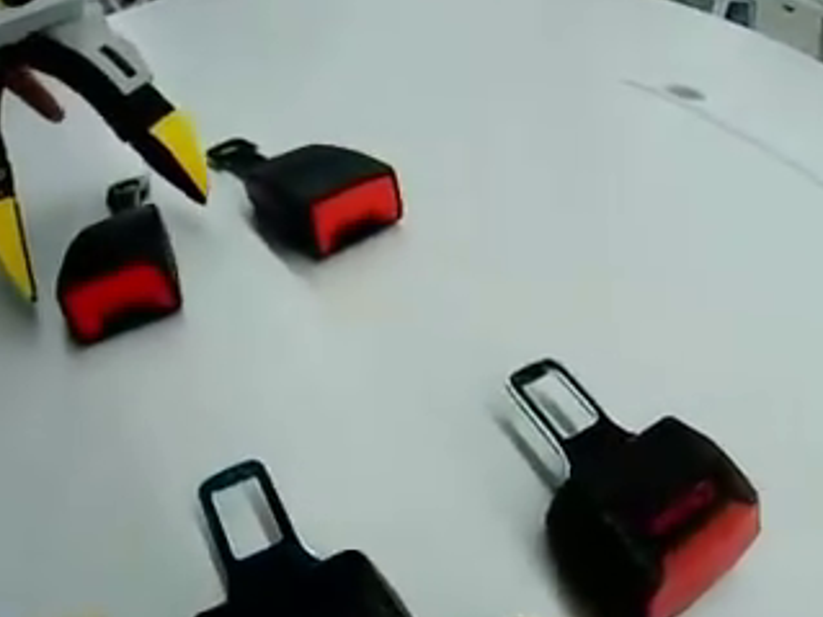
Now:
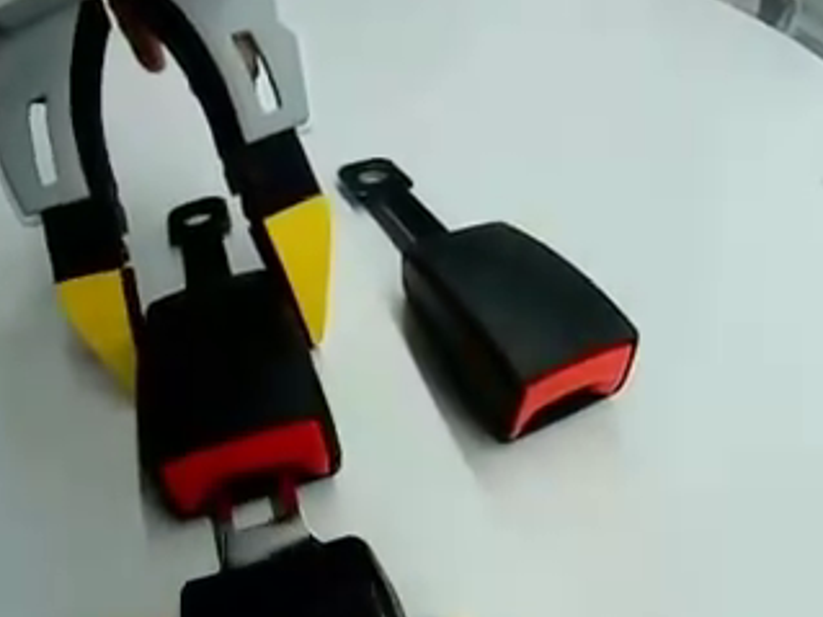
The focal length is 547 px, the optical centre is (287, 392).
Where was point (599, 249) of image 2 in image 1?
[398, 154]
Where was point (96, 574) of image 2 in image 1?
[57, 397]
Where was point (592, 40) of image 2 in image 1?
[424, 27]
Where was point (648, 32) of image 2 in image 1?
[482, 10]
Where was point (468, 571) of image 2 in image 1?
[300, 330]
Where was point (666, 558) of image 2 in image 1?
[456, 299]
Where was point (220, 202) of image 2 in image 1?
[125, 191]
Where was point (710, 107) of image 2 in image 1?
[525, 49]
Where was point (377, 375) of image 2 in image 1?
[234, 251]
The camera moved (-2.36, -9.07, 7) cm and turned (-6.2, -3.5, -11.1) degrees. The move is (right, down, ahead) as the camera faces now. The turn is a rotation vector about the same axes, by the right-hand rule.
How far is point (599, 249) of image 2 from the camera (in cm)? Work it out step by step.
Match in image 1: (398, 154)
Lens distortion: too large to triangulate
Estimated depth ≈ 20.0 cm
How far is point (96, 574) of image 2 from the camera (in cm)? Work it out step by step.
Match in image 1: (57, 397)
Lens distortion: too large to triangulate
Estimated depth ≈ 14.5 cm
